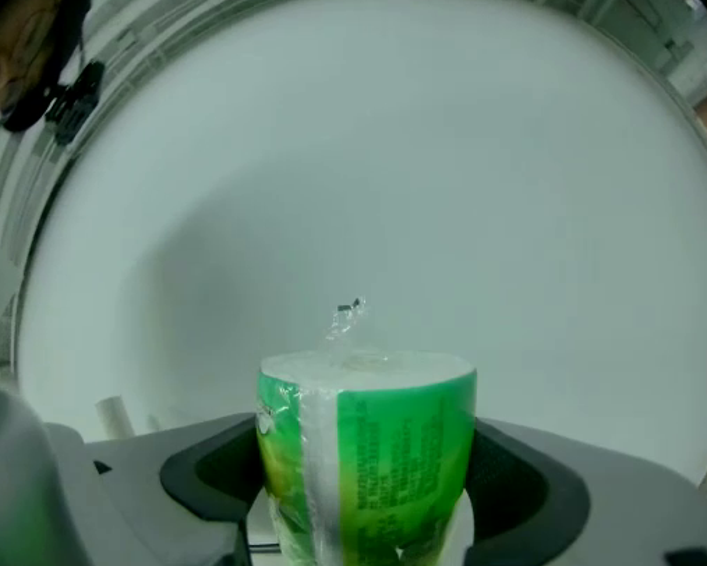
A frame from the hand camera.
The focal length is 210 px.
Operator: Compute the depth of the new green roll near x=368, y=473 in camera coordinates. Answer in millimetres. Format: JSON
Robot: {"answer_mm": 46}
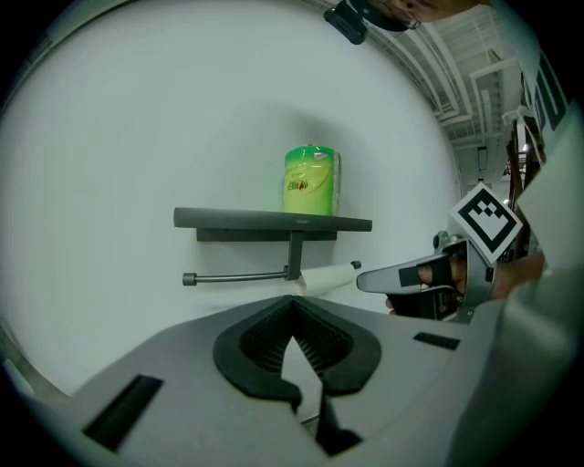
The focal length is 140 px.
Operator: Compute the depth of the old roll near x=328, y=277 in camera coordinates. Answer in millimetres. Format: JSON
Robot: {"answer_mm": 202}
